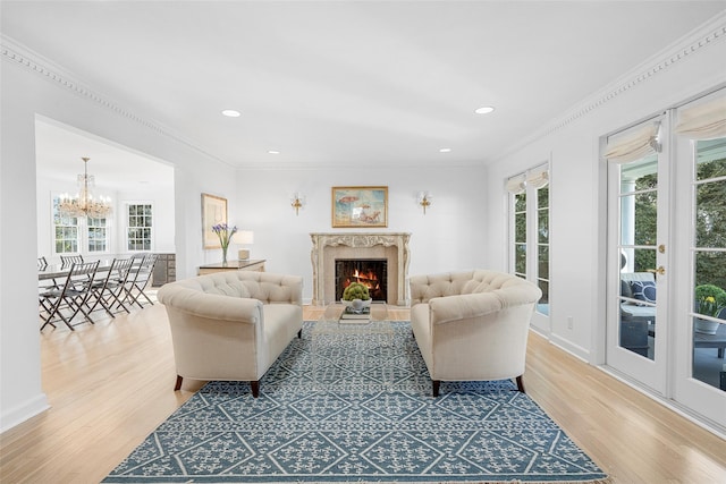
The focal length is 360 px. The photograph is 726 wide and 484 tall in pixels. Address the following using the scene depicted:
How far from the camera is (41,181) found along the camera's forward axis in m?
7.55

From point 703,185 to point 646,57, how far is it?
1003 millimetres

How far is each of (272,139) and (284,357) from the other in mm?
2839

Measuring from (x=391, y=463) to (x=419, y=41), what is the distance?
99.9 inches

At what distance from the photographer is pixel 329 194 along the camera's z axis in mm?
6535

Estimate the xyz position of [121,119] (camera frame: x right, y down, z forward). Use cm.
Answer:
(-235, -119, 352)

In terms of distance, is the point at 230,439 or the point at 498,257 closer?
the point at 230,439

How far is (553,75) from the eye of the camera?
2.91m

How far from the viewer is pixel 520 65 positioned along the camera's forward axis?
2719 millimetres

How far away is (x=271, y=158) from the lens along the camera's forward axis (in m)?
6.00

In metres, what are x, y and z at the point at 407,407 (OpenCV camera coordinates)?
(0.31, 1.16, 2.54)

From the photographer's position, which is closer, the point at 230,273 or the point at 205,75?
the point at 205,75

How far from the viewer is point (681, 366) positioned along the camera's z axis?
99.7 inches

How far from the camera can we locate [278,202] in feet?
21.5

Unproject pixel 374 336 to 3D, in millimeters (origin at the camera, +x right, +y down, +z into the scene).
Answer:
(143, 1133, 4355)

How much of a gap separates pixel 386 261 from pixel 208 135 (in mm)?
3479

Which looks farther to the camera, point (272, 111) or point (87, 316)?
point (87, 316)

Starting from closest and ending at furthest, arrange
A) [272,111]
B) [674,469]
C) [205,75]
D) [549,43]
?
[674,469] → [549,43] → [205,75] → [272,111]

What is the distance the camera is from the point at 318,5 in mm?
1991

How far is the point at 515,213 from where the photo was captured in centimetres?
541

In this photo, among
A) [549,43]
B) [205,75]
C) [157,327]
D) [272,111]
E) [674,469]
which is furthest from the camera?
[157,327]

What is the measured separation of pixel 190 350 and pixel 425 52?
2763 mm

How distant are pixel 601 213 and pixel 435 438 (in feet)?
8.40
